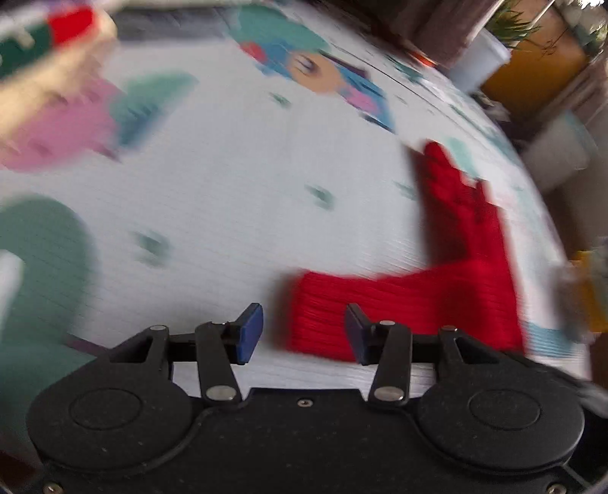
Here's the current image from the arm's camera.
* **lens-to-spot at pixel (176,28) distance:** 0.274 m
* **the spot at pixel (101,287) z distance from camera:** 0.143 m
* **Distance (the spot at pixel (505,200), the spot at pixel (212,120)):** 0.692 m
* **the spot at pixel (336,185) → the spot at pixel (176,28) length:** 0.319 m
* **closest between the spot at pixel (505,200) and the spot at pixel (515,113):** The spot at pixel (505,200)
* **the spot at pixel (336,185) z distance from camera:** 0.286 m
